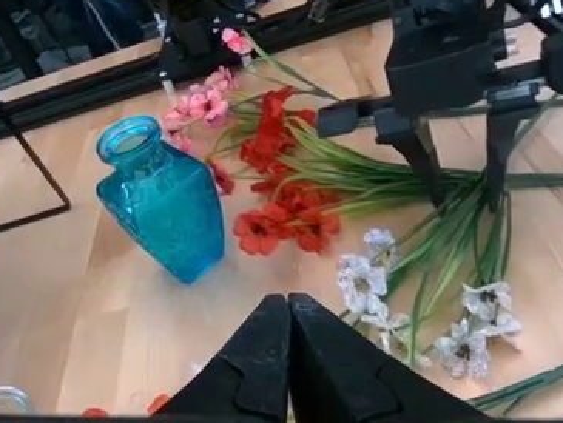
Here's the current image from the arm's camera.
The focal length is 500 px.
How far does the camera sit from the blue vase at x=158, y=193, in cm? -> 34
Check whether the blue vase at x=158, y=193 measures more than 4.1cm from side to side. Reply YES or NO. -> YES
